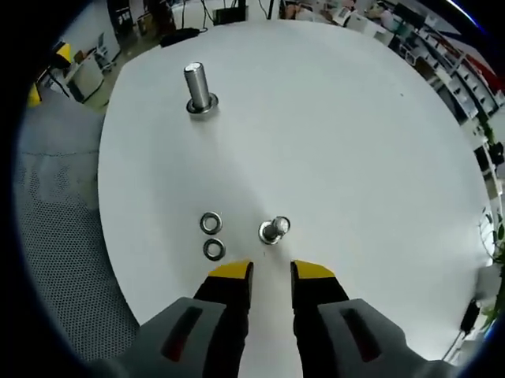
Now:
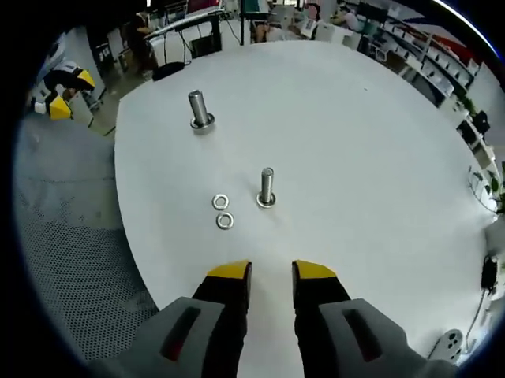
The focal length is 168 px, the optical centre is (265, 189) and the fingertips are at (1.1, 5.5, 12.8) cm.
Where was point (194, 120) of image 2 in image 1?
[192, 101]
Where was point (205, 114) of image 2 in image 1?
[206, 95]
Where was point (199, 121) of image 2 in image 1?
[197, 104]
